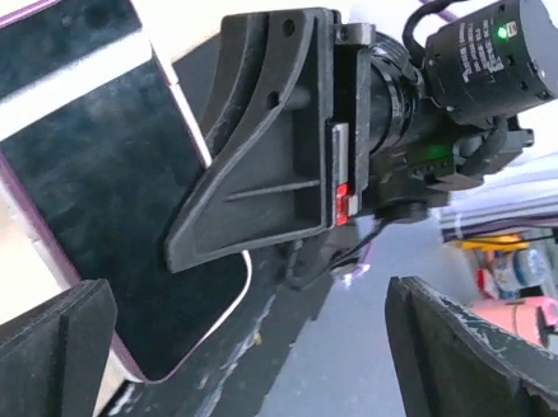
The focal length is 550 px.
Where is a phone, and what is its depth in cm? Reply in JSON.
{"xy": [97, 165], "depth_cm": 18.8}
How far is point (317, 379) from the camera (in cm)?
52.1
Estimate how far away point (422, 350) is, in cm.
11.6
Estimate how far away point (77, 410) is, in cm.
11.7
